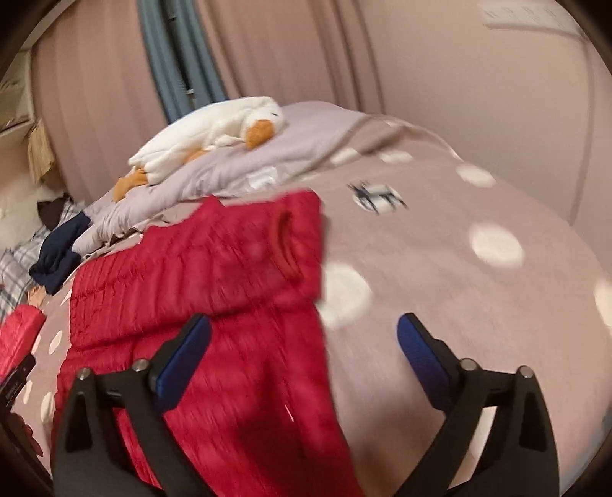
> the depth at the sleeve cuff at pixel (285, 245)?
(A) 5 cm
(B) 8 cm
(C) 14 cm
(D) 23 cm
(D)
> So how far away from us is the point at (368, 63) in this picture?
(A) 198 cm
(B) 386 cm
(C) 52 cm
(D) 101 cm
(D)
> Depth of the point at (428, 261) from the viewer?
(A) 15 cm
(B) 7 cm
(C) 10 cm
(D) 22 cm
(D)
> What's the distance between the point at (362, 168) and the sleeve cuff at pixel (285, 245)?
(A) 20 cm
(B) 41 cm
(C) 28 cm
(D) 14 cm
(C)
